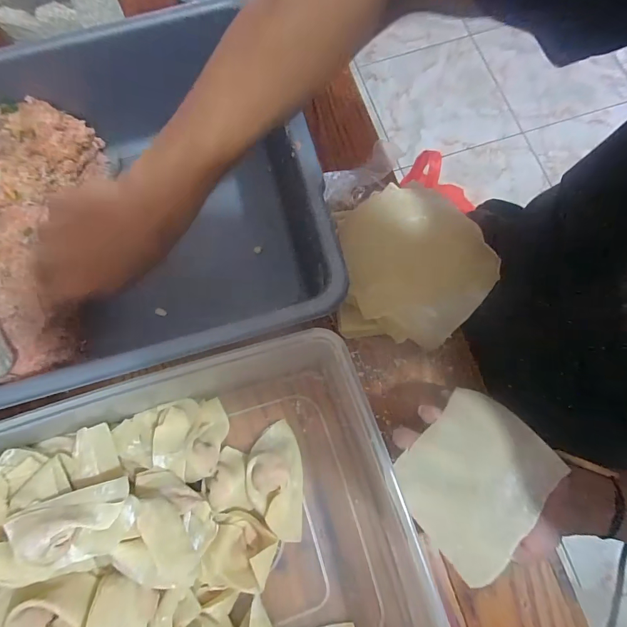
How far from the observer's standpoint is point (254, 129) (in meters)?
0.26

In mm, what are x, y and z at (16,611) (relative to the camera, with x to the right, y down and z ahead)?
(-186, 186, 238)

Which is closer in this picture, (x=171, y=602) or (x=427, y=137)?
(x=171, y=602)

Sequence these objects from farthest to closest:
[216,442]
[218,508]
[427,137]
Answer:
[427,137] > [216,442] > [218,508]

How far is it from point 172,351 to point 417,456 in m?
0.19

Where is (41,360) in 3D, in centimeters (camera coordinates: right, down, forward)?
(-23.5, 4.1, 32.8)

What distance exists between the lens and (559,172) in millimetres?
1131

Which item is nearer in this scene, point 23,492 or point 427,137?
point 23,492

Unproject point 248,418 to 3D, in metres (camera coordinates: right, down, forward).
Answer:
(-0.063, 0.102, 0.366)

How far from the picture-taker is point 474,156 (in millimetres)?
1153

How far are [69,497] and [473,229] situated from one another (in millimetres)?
390

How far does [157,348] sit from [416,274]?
219mm

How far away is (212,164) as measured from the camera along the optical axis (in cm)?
26.8

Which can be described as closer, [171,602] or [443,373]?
[171,602]

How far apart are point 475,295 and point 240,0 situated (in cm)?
33.5

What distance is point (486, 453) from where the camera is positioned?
1.004ft

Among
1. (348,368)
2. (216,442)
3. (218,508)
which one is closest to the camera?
(348,368)

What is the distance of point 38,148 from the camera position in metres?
0.36

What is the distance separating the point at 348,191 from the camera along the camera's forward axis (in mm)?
403

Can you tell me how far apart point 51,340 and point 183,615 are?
24.6cm

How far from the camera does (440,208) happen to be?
35.7cm

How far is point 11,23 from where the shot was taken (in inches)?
15.36
